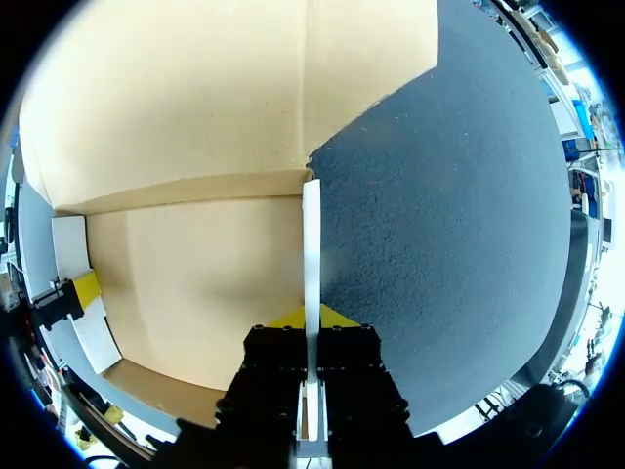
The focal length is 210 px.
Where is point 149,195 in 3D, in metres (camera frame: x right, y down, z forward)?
(-0.097, -0.023, 0.091)

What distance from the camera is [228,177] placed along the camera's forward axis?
94 mm

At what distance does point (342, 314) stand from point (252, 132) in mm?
109

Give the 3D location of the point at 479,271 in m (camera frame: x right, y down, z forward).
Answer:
(0.121, 0.027, 0.115)

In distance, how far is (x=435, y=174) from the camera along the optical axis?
10.6cm

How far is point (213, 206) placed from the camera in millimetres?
96

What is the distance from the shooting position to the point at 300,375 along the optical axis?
5.6cm

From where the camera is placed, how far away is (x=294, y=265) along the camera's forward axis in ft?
0.33

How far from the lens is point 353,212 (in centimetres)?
10.4

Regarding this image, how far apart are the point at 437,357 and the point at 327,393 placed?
12.5 cm

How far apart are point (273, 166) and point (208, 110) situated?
0.06 meters

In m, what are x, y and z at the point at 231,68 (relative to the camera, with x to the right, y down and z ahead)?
(-0.052, -0.104, 0.089)

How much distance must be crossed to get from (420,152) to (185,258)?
0.486 feet

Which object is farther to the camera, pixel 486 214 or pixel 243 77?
pixel 486 214

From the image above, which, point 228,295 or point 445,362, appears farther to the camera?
point 445,362

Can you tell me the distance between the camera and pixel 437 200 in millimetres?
107

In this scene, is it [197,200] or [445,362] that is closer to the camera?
[197,200]

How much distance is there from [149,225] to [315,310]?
108 millimetres

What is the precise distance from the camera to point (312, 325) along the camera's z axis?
0.237 feet

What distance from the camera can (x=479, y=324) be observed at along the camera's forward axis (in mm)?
121

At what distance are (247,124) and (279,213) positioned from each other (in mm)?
51
